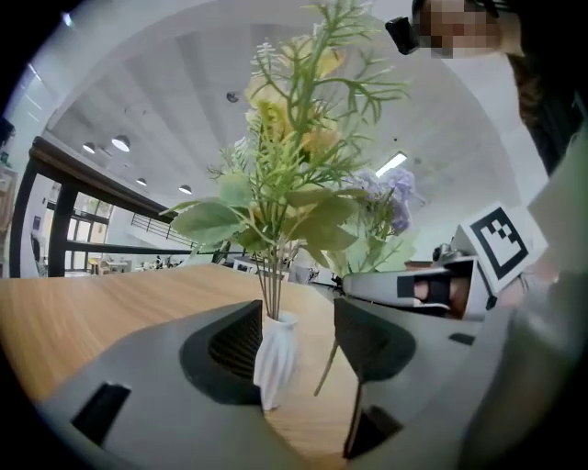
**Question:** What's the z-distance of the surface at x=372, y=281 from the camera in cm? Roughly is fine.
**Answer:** 12 centimeters

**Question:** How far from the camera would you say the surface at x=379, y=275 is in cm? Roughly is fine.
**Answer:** 12 centimeters

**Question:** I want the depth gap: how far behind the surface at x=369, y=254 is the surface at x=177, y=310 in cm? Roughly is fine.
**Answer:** 8 centimeters

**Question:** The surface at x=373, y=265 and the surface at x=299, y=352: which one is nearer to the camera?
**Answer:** the surface at x=373, y=265

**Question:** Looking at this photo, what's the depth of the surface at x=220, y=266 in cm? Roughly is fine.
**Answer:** 88 centimeters

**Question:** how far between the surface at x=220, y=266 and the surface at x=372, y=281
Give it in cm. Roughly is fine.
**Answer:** 97 centimeters

